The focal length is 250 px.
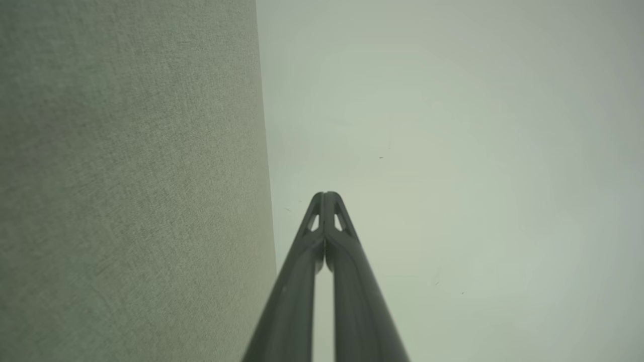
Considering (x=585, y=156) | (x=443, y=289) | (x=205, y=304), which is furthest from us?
(x=443, y=289)

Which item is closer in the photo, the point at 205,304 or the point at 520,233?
the point at 205,304

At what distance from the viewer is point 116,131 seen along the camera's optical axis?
109 millimetres

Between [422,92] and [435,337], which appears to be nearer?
[422,92]

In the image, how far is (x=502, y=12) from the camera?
0.43 meters

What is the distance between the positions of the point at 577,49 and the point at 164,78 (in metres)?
0.65

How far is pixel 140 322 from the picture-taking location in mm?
136

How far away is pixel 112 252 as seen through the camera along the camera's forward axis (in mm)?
115

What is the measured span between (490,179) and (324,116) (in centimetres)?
42.6

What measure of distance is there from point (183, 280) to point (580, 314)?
1.06 m

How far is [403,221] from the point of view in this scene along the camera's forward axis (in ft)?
2.21

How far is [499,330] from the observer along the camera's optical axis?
759 millimetres

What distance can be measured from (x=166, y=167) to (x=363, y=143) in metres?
0.49

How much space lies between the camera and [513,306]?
2.448ft

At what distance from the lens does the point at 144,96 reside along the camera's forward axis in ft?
0.40

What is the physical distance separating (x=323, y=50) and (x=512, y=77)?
0.38 meters

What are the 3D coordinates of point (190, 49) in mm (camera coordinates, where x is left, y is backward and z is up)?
(80, -150, 78)

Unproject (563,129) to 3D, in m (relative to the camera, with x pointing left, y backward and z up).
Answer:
(-0.501, -0.482, 0.092)

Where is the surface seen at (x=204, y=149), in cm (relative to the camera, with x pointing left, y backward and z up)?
(8.5, -17.8, 1.8)

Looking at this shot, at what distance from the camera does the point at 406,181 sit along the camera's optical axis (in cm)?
61.7

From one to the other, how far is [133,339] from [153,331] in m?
0.01

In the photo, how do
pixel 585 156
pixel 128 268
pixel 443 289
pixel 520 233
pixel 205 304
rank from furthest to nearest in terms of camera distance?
1. pixel 443 289
2. pixel 520 233
3. pixel 585 156
4. pixel 205 304
5. pixel 128 268
